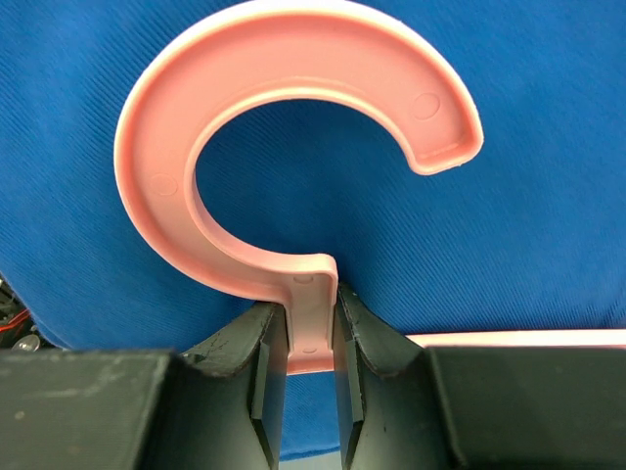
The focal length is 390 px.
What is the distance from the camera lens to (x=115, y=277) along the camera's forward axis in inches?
5.45

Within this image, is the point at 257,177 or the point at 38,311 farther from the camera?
the point at 38,311

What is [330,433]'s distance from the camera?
0.557ft

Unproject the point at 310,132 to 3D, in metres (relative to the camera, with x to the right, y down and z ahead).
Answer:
(0.000, -0.029, 0.109)

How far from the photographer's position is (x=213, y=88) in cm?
7.6

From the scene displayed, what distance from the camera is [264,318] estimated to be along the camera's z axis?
0.328ft

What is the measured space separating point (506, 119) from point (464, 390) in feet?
0.340

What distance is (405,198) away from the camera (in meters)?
0.121

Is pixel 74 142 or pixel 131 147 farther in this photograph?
pixel 74 142

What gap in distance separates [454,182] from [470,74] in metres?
0.031

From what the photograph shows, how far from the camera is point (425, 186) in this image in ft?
0.389

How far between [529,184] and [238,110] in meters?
0.097

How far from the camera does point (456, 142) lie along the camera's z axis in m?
0.087

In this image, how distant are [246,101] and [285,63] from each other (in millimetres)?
11

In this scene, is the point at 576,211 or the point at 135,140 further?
the point at 576,211

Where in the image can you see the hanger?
(284, 54)

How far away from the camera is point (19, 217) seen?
0.408 feet

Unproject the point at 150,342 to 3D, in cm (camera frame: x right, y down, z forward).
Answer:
(-6.3, 4.3, 15.2)
